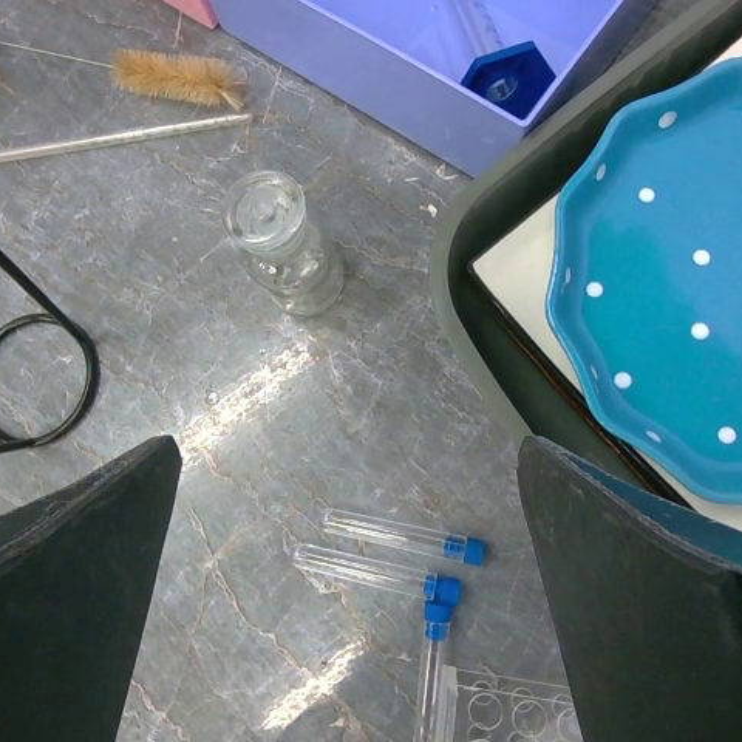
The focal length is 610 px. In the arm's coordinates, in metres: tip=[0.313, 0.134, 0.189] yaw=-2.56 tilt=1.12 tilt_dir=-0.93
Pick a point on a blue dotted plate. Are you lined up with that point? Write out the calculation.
Blue dotted plate: at (699, 305)
Going straight down, the gripper lands at: (389, 494)
Gap right in the image ≈ 0.143 m
Gap up in the image ≈ 0.077 m
Image right, in the arm's axes = (cos(yaw), sin(yaw)) = (cos(-2.56), sin(-2.56)) = (-0.836, -0.549)
Image up, in the arm's axes = (-sin(yaw), cos(yaw)) = (0.549, -0.836)
Move = gap right · image right + gap up · image up = 0.143 · (-0.836, -0.549) + 0.077 · (0.549, -0.836) = (-0.077, -0.143) m
Target = tip + move = (0.313, 0.134) + (-0.077, -0.143) = (0.236, -0.009) m
Length of the move = √((-0.077)² + (-0.143)²) = 0.162 m
Lined up (within 0.02 m)? 0.162 ≥ 0.02, so no
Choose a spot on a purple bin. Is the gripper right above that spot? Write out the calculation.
Purple bin: at (396, 57)
Going straight down, the gripper lands at: (389, 494)
Gap right in the image ≈ 0.013 m
Gap up in the image ≈ 0.203 m
Image right, in the arm's axes = (cos(yaw), sin(yaw)) = (cos(-2.56), sin(-2.56)) = (-0.836, -0.549)
Image up, in the arm's axes = (-sin(yaw), cos(yaw)) = (0.549, -0.836)
Move = gap right · image right + gap up · image up = 0.013 · (-0.836, -0.549) + 0.203 · (0.549, -0.836) = (0.101, -0.177) m
Target = tip + move = (0.313, 0.134) + (0.101, -0.177) = (0.414, -0.043) m
Length of the move = √(0.101² + (-0.177)²) = 0.204 m
Lined up (within 0.02 m)? 0.204 ≥ 0.02, so no
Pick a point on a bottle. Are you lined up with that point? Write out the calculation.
Bottle: at (286, 255)
Going straight down, the gripper lands at: (389, 494)
Gap right in the image ≈ -0.040 m
Gap up in the image ≈ 0.104 m
Image right, in the arm's axes = (cos(yaw), sin(yaw)) = (cos(-2.56), sin(-2.56)) = (-0.836, -0.549)
Image up, in the arm's axes = (-sin(yaw), cos(yaw)) = (0.549, -0.836)
Move = gap right · image right + gap up · image up = -0.040 · (-0.836, -0.549) + 0.104 · (0.549, -0.836) = (0.091, -0.065) m
Target = tip + move = (0.313, 0.134) + (0.091, -0.065) = (0.404, 0.069) m
Length of the move = √(0.091² + (-0.065)²) = 0.112 m
Lined up (within 0.02 m)? 0.112 ≥ 0.02, so no
